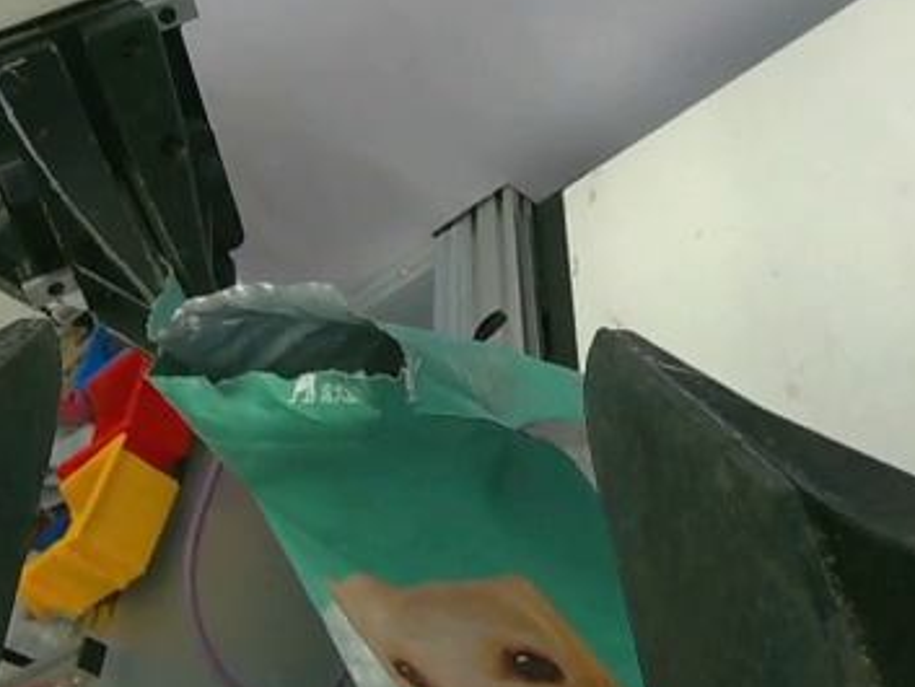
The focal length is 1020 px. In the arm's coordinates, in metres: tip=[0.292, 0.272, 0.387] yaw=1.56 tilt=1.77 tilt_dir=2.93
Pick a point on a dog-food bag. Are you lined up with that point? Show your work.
Dog-food bag: at (413, 462)
Where the gripper would land, going straight down: below the picture
Error right in the picture ≈ -0.019 m
Error up in the picture ≈ 0.019 m
Picture right, in the arm's axes = (cos(yaw), sin(yaw)) = (cos(1.56), sin(1.56)) = (0.011, 1.000)
Picture up, in the arm's axes = (-sin(yaw), cos(yaw)) = (-1.000, 0.011)
Move = error right × picture right + error up × picture up = -0.019 × (0.011, 1.000) + 0.019 × (-1.000, 0.011) = (-0.019, -0.019) m
New position = tip + move = (0.292, 0.272) + (-0.019, -0.019) = (0.273, 0.253) m
Length of the move = √((-0.019)² + (-0.019)²) = 0.027 m
Lined up (within 0.02 m)? 0.027 ≥ 0.02, so no
